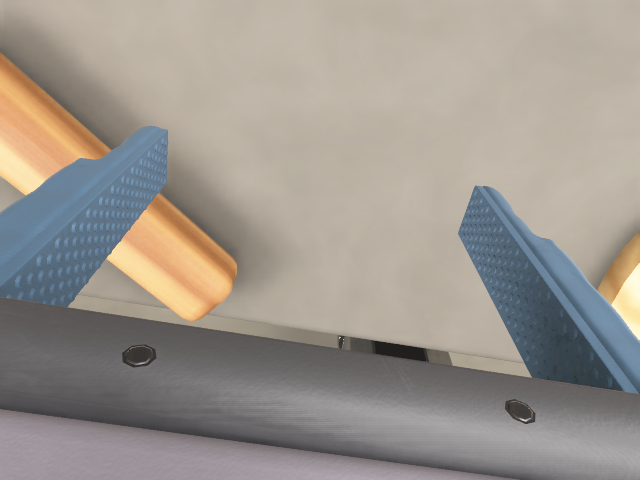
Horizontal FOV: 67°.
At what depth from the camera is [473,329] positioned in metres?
0.42

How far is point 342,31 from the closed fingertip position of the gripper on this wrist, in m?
0.15

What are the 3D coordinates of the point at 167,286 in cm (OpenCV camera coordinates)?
(-10.8, 3.3, 34.3)

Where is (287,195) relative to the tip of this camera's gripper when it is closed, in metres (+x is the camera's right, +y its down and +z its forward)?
(-0.024, -0.009, 0.156)

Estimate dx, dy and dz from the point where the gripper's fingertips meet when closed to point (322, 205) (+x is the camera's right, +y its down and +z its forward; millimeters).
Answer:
(2, -2, 159)

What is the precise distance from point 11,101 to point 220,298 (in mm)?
179

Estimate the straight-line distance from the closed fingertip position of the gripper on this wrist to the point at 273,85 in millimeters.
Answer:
146

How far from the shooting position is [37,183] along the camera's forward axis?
30.7cm

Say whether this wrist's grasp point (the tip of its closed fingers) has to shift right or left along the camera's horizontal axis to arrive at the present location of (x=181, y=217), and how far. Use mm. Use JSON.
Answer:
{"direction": "left", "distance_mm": 102}

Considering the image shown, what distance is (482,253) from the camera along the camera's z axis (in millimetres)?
186

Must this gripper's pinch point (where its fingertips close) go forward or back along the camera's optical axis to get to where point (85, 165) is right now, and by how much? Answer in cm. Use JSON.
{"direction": "back", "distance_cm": 5.6}

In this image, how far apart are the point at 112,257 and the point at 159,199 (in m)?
0.05

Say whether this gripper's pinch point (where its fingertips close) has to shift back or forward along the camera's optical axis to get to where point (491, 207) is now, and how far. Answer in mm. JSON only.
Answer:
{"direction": "back", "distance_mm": 21}

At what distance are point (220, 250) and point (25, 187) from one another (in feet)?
0.44

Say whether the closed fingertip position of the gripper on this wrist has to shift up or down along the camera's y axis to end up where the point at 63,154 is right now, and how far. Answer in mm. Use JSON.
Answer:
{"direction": "up", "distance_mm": 29}

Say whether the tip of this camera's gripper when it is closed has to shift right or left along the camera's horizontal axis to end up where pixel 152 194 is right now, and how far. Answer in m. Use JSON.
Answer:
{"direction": "left", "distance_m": 0.065}

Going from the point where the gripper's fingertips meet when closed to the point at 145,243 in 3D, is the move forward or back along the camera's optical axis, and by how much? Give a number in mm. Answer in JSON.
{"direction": "forward", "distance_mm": 120}

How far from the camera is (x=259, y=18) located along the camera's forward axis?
1.003 ft

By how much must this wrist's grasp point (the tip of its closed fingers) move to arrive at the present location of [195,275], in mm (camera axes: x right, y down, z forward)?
(-87, 49, 132)

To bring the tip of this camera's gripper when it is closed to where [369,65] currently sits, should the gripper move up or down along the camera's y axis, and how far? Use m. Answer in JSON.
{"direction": "up", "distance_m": 0.091}
